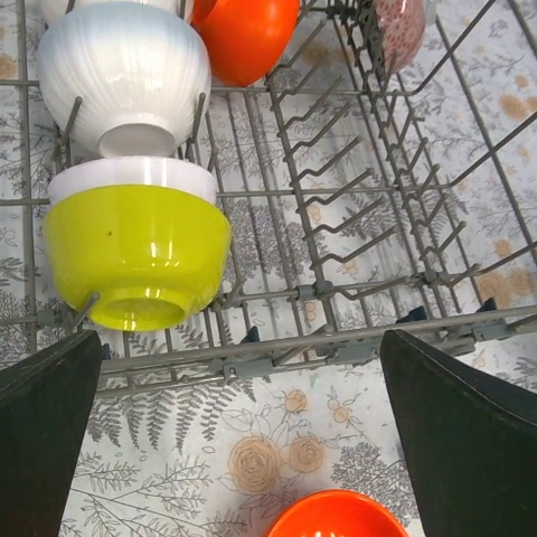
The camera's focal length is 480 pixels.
Pretend the robot grabs the orange bowl at x=336, y=514 and brings it to the yellow-green bowl at x=138, y=237. Does the gripper carry it left or right in the frame?
left
Would a person carrying the orange bowl at x=336, y=514 over to the white bowl at x=121, y=53 have to move it toward the right or the left side of the photo?
left
Is the yellow-green bowl at x=138, y=237 small enough across to fit between gripper fingers set to 20 cm? Answer yes or no.
yes
